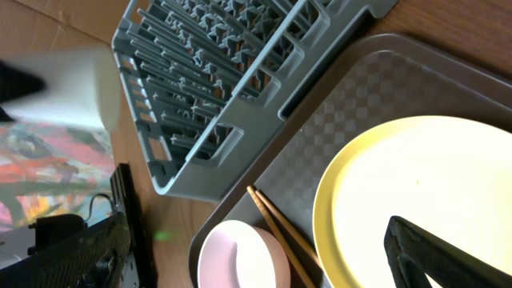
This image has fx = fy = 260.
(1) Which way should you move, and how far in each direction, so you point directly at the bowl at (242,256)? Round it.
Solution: 2 centimeters left, 20 centimeters down
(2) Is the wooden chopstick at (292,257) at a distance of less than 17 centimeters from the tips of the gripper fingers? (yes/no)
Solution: no
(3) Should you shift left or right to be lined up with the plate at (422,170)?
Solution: right
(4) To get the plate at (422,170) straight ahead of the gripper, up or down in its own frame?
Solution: down
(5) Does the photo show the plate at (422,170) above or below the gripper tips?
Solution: above
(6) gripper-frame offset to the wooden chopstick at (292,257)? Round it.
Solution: 4 centimeters right, 16 centimeters down, 14 centimeters forward
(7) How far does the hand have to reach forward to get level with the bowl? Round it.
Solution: 17 centimeters
